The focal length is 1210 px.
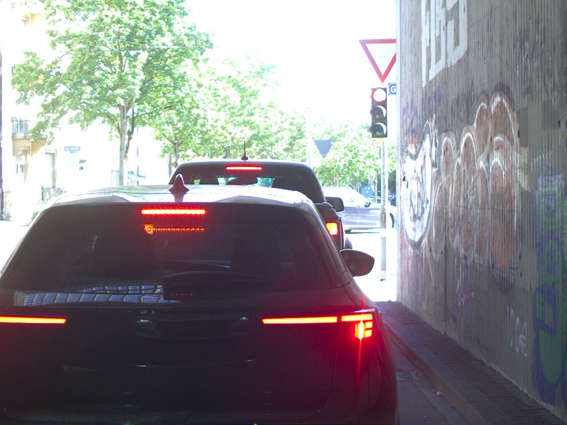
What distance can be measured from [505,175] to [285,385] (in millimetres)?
5516

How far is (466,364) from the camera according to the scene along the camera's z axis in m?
10.2

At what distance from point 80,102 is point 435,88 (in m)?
45.2

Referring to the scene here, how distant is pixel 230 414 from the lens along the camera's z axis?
430cm

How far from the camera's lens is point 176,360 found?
4.42 metres

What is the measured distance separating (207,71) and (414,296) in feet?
173

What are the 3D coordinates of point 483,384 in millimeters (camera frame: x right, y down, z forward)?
(1500, 1282, 9126)

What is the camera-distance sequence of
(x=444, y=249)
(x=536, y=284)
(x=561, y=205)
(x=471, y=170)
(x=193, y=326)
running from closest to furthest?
(x=193, y=326) → (x=561, y=205) → (x=536, y=284) → (x=471, y=170) → (x=444, y=249)

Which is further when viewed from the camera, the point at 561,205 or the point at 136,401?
the point at 561,205

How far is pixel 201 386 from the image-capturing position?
4.28 metres

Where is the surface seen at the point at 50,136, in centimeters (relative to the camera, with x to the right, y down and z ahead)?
(-1107, -359, 5771)

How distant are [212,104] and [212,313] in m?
54.8

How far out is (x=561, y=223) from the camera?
7676 millimetres

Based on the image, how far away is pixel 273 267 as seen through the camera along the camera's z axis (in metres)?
4.61

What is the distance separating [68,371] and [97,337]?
7.1 inches

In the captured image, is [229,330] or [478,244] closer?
[229,330]

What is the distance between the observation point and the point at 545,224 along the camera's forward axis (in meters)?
8.08

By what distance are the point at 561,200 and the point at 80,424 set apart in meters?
4.22

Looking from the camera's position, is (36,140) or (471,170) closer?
(471,170)

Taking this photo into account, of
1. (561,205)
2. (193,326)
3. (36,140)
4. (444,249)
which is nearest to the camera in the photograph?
(193,326)

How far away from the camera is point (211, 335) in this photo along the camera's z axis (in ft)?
14.1

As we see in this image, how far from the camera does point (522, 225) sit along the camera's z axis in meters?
8.82

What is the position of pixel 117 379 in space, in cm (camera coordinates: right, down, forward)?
(-58, 58, 426)
